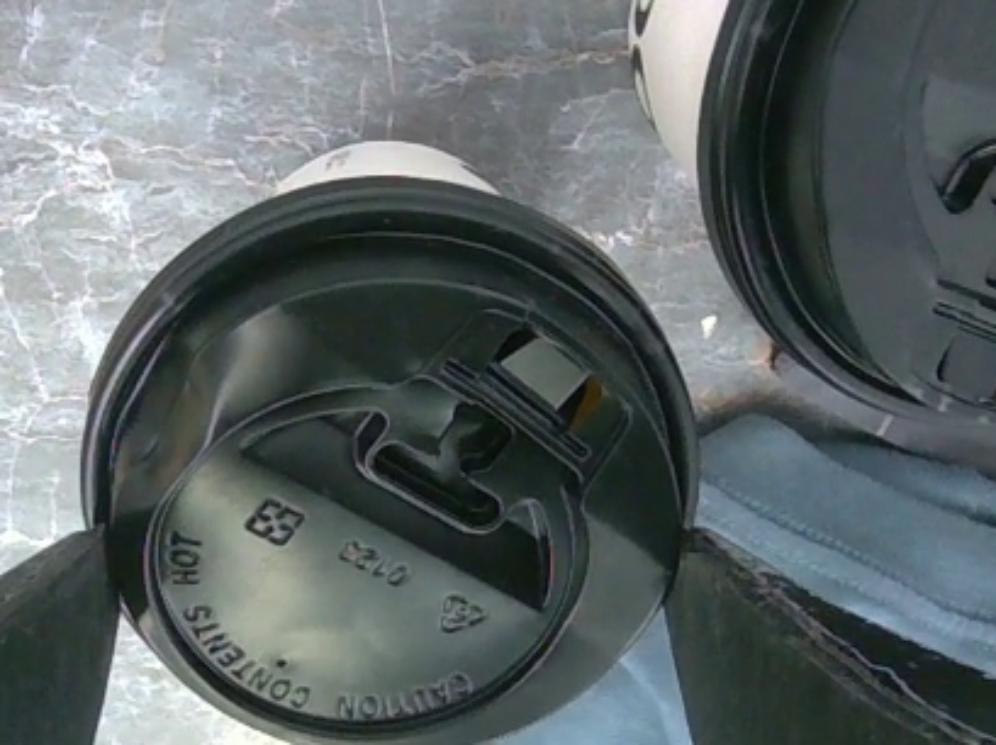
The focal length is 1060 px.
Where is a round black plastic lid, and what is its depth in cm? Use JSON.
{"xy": [393, 441], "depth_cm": 13.6}
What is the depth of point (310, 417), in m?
0.13
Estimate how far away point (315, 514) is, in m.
0.14
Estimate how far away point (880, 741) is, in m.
0.08
